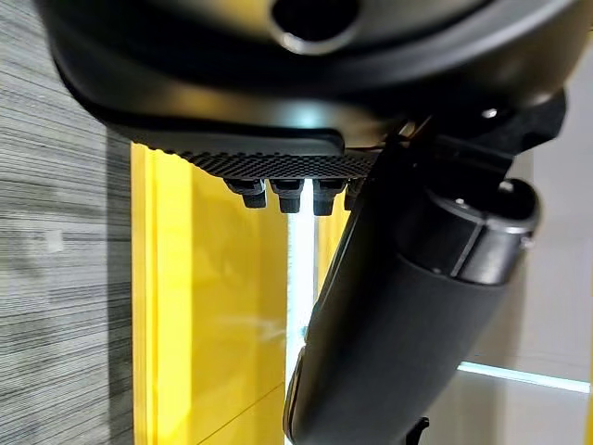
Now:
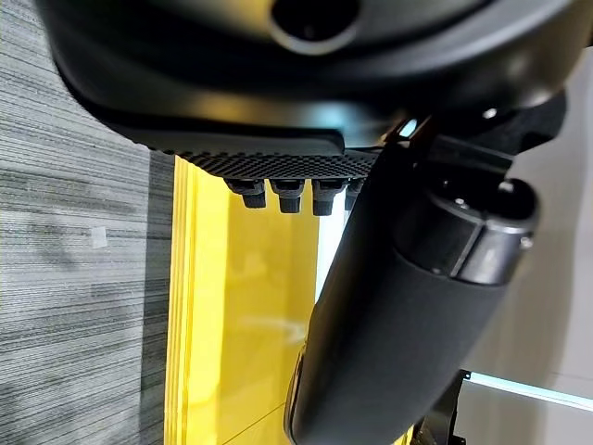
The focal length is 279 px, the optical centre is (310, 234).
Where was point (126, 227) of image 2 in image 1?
[83, 230]
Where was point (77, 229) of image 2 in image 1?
[30, 233]
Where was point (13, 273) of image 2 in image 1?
out of view
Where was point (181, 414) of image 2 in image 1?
[150, 418]
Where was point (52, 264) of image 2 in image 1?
[5, 271]
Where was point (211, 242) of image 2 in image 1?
[175, 242]
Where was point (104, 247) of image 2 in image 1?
[60, 251]
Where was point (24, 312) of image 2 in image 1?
out of view
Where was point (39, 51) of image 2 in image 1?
out of view
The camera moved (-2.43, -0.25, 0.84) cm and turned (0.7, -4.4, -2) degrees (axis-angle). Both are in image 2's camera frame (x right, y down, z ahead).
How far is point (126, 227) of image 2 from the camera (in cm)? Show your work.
Match in image 1: (83, 230)
Lens distortion: small
Without the rotation = (83, 230) rotated by (-0.7, 4.4, 2) degrees = (117, 226)
Disparity in x = 117 - 126 = -9 px, too small to triangulate
Depth: about 55.1 cm
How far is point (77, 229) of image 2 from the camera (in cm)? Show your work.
Match in image 1: (30, 233)
Lens distortion: small
Without the rotation = (30, 233) rotated by (-0.7, 4.4, 2) degrees = (70, 228)
Disparity in x = 70 - 77 = -7 px, too small to triangulate
Depth: about 48.8 cm
